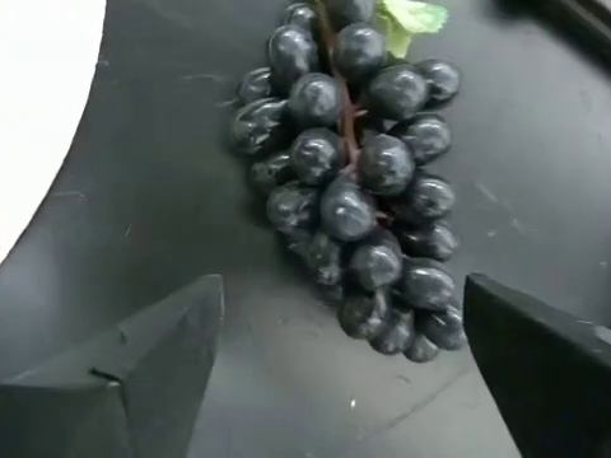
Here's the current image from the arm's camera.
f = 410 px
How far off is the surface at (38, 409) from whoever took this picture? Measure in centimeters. 4.5 cm.
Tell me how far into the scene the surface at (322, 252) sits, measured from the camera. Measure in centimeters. 14.0 cm.
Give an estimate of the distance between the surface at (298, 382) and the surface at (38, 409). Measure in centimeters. 13.8 cm.
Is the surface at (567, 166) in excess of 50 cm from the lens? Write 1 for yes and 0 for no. 0
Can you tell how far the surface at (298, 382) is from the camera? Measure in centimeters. 17.3 cm.
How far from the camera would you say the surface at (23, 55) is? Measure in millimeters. 150 mm.
